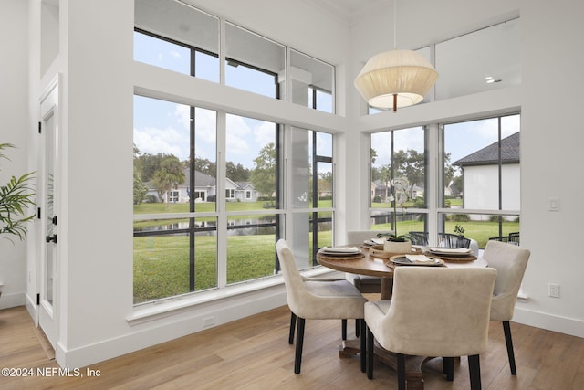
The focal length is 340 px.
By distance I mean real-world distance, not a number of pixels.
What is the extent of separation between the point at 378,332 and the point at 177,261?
2.00 m

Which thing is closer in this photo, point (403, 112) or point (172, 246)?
point (172, 246)

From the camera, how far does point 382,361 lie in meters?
2.41

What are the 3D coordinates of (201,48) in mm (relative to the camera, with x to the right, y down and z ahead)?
(-892, -1434, 3326)

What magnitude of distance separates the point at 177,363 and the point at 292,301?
0.97m

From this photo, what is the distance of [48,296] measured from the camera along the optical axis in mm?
2844

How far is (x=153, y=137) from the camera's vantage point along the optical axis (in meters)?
3.00

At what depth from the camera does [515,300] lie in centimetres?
232

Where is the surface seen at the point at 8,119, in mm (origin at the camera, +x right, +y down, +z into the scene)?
(-3149, -842, 3764)

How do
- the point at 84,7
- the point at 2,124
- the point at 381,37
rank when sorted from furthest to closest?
the point at 381,37 → the point at 2,124 → the point at 84,7

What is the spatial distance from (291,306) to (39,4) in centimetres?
353

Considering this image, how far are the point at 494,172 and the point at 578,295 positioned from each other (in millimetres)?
1357

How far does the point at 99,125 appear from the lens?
253 cm

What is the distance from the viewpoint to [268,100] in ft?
12.2

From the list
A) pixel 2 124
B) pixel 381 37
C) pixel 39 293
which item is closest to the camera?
pixel 39 293

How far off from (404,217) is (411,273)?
2.80m

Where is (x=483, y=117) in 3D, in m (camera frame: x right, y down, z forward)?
(2.10, -0.85, 3.72)

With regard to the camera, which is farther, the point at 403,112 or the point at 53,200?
the point at 403,112

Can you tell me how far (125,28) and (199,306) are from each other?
7.91 ft

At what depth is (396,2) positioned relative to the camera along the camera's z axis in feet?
14.0

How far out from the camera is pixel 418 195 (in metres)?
4.23

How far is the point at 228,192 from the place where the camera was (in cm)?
351

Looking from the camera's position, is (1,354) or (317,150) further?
(317,150)
